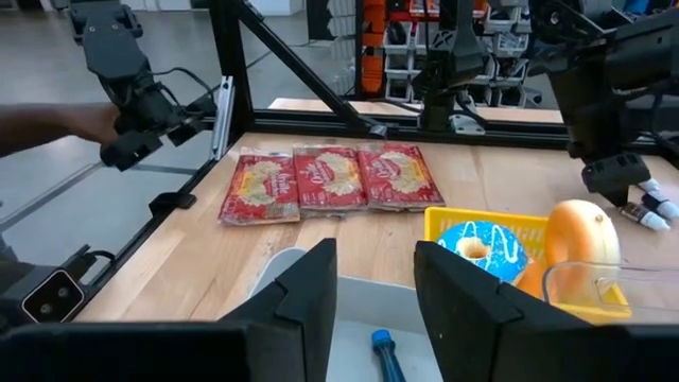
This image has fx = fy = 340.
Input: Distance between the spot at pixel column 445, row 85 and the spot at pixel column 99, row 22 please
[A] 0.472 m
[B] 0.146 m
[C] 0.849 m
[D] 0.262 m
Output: [A] 0.472 m
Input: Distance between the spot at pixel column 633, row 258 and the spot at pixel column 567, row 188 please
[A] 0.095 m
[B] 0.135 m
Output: [B] 0.135 m
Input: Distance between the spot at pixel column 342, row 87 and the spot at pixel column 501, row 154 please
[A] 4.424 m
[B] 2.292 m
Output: [B] 2.292 m
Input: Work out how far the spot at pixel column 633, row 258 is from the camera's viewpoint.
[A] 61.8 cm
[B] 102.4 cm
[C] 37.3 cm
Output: [C] 37.3 cm
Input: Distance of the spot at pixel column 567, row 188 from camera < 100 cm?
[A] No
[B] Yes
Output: [B] Yes
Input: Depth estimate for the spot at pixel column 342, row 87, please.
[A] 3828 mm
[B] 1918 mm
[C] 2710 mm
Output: [C] 2710 mm
